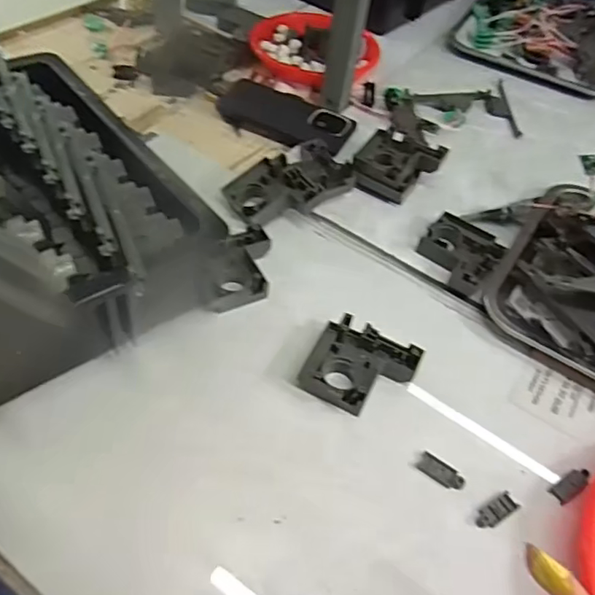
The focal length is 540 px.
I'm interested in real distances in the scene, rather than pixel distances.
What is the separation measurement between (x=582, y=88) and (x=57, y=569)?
34.24 inches

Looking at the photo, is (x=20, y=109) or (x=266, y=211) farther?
(x=266, y=211)

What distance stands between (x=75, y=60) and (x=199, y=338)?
510mm

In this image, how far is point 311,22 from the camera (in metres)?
0.81

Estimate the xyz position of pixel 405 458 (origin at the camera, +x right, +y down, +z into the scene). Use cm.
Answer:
(8.2, 12.3, 41.1)

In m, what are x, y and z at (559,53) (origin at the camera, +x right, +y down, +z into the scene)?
(0.407, -0.378, 0.862)

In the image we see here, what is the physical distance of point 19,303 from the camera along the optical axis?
0.20 meters

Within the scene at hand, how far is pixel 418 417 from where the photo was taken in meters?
0.43

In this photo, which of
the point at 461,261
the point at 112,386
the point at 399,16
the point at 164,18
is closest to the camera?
the point at 112,386

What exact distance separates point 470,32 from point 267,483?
31.30 inches

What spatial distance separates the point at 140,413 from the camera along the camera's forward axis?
0.40 meters

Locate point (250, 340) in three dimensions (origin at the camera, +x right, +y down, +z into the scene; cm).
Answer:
(-4.0, 3.6, 45.9)

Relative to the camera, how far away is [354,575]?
35.4 centimetres

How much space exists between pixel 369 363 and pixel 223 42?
549 mm

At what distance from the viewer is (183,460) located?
1.261 ft

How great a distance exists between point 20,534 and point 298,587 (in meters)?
0.18

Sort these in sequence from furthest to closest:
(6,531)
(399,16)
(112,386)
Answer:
(399,16) > (112,386) > (6,531)

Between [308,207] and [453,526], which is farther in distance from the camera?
[308,207]

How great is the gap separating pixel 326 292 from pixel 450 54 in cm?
57.0

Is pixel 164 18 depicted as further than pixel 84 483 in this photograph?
Yes

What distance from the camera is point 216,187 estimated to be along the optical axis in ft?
1.94

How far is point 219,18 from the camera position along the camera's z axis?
2.716 feet

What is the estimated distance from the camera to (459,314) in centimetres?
49.9
